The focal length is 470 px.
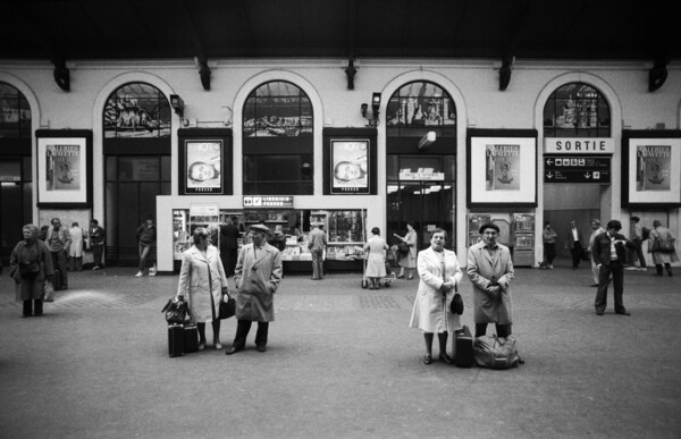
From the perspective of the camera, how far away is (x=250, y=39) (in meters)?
17.6

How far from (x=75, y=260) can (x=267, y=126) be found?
342 inches

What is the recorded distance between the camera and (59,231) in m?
13.5

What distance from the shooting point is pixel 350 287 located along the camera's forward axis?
1347 cm

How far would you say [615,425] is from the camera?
4.18 m

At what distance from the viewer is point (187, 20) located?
668 inches

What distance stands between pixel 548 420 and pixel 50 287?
9.27 meters

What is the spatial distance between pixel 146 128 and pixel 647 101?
63.6 ft

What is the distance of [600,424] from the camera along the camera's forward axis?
421 cm

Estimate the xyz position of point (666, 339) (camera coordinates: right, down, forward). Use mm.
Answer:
(5024, 1852, 7289)

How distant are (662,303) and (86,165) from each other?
1875cm

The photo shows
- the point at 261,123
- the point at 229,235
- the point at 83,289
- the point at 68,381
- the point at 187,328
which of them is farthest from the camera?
the point at 261,123

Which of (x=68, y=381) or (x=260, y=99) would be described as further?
(x=260, y=99)

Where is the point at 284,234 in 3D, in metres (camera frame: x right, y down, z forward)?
(-1.98, 0.52, 16.67)

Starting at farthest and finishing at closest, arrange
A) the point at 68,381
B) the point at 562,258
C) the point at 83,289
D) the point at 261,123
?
1. the point at 562,258
2. the point at 261,123
3. the point at 83,289
4. the point at 68,381

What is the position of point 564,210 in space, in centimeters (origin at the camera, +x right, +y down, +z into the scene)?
(1119, -45, 2362)

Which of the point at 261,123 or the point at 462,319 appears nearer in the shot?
the point at 462,319

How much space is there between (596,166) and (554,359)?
1425cm

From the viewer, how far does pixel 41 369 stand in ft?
19.3

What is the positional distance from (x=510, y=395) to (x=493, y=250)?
83.6 inches

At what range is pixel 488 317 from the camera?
6.38 metres

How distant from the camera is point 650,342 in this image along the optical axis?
23.4 ft

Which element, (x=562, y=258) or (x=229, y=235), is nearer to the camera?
(x=229, y=235)
